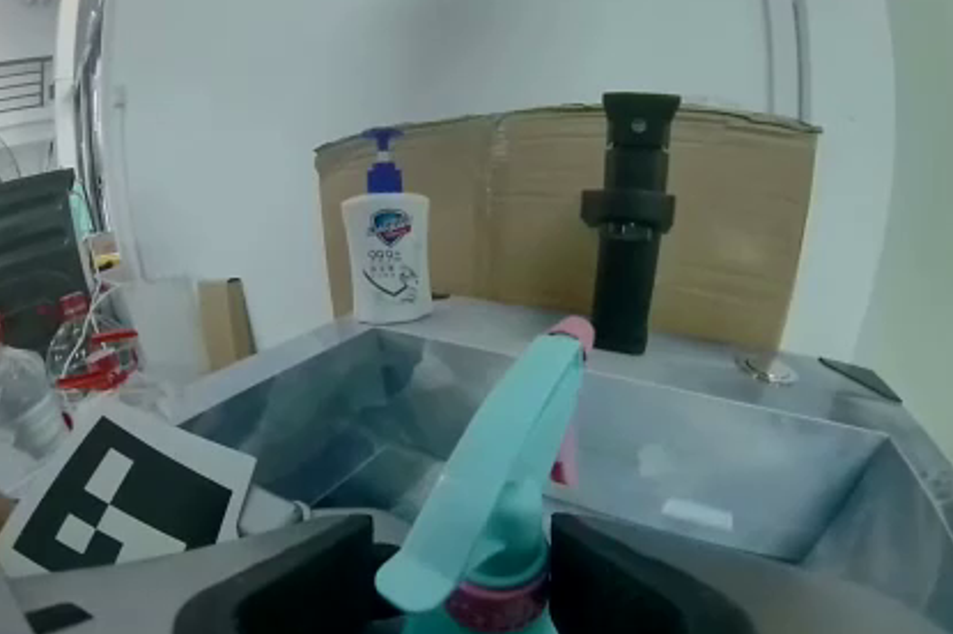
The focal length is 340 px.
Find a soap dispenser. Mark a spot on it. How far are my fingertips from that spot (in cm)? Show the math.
Where the fingertips would meet: at (439, 507), depth ≈ 10.7 cm
Soap dispenser: at (386, 246), depth ≈ 29.1 cm
Forward = object depth − fingertip depth = 29.1 − 10.7 = 18.4 cm
Right of the fingertips ≈ -5.7 cm
Down from the fingertips ≈ -13.9 cm
Straight-line distance = √(forward² + right² + down²) = √(18.4² + (-5.7)² + (-13.9)²) = 23.8 cm
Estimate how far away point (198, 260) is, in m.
0.82
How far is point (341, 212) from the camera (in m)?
0.49
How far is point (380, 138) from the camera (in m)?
0.27
